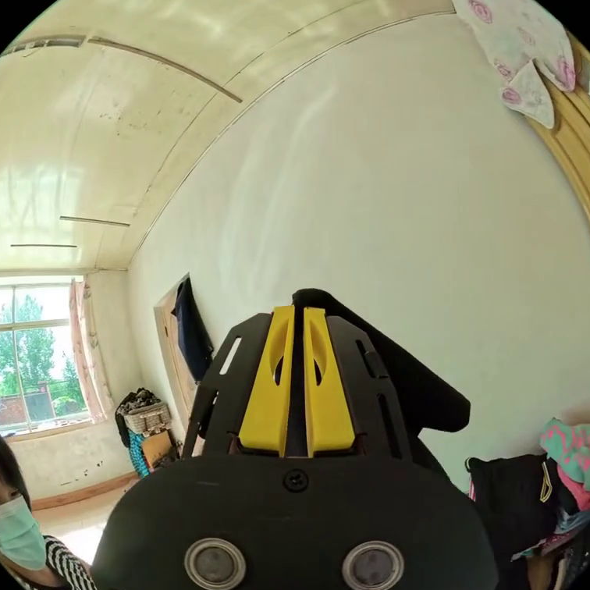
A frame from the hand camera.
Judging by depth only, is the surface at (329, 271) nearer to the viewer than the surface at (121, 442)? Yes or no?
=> yes
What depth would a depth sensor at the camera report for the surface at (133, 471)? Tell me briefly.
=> The surface at (133, 471) sits 6.4 ft from the camera.
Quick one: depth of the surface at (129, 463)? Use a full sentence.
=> The distance between the camera and the surface at (129, 463) comes out to 6.5 ft.
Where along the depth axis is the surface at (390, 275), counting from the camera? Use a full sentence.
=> From the viewpoint of this photo, the surface at (390, 275) is 3.0 ft away.
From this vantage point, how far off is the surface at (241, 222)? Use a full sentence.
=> From the viewpoint of this photo, the surface at (241, 222) is 4.7 ft away.
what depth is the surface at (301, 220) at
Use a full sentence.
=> The distance between the lens and the surface at (301, 220) is 3.8 ft.
